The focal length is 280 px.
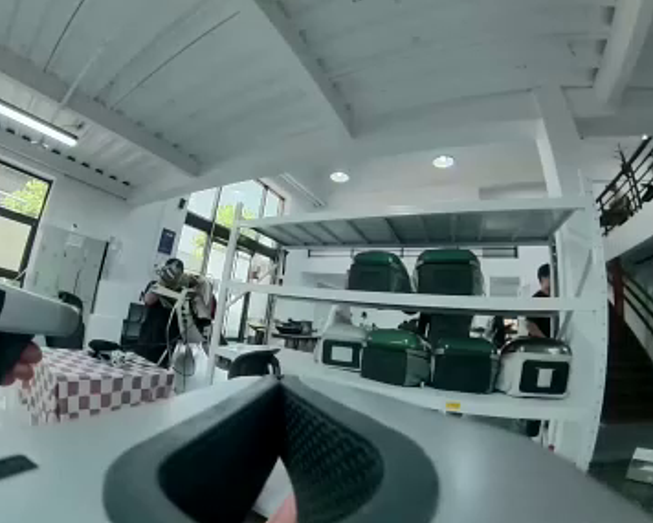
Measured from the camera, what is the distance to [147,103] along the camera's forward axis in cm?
185.6

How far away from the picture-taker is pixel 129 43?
1.22 meters

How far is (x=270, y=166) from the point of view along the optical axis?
2.42 meters

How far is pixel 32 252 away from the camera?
251.8 centimetres

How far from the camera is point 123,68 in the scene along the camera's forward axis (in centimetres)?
143.7

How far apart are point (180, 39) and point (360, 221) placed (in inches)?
62.97

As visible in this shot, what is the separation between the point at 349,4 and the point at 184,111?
1622 mm

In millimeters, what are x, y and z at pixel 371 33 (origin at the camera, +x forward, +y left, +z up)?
(1289, -294, 1272)

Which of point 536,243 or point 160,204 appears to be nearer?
point 536,243

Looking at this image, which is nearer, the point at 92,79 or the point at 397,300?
the point at 397,300

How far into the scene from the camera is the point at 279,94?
181.9cm

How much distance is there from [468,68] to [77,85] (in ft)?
9.83

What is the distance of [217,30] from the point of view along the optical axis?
1241mm

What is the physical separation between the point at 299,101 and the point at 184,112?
104.8cm

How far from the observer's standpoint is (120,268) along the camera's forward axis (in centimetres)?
360.5

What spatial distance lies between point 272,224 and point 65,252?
334.2 cm

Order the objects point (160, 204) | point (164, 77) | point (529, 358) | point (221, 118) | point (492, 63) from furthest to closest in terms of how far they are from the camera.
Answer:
1. point (160, 204)
2. point (221, 118)
3. point (164, 77)
4. point (492, 63)
5. point (529, 358)

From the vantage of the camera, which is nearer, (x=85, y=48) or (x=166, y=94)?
(x=85, y=48)

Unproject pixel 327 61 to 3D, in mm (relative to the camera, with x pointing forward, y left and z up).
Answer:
(1504, -38, 1253)

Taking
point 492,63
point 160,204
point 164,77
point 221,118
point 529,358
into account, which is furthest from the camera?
point 160,204

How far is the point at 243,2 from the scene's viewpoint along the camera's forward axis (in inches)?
37.68

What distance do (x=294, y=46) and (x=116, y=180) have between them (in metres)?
3.76

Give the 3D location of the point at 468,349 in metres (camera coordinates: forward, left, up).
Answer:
(1.182, -0.643, -0.396)
